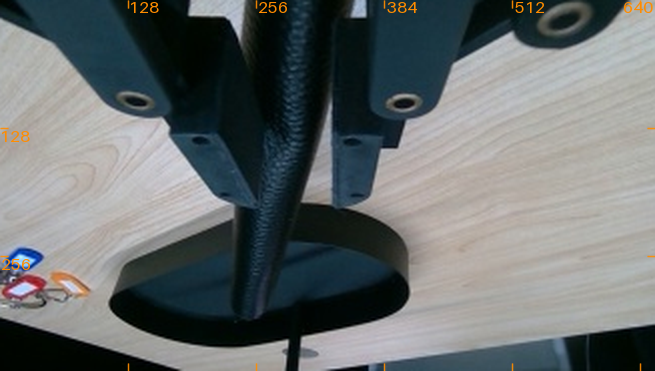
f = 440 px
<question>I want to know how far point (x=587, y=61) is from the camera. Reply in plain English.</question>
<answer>Around 7.5 in.</answer>
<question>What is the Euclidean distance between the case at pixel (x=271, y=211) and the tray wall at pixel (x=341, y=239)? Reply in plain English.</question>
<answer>Around 5.0 in, point to point.</answer>
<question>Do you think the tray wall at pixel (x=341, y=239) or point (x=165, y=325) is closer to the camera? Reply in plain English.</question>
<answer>the tray wall at pixel (x=341, y=239)</answer>
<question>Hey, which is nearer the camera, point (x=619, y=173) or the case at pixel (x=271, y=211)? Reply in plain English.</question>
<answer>the case at pixel (x=271, y=211)</answer>
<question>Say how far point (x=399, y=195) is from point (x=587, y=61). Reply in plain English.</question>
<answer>About 5.1 in.</answer>
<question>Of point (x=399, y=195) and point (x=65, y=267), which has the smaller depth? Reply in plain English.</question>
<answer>That would be point (x=399, y=195).</answer>
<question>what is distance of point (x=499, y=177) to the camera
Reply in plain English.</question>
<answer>About 10.3 in.</answer>
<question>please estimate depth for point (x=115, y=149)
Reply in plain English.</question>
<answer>Depth: 10.6 in.</answer>
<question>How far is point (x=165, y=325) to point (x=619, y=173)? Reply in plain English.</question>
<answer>My estimate is 17.0 in.</answer>
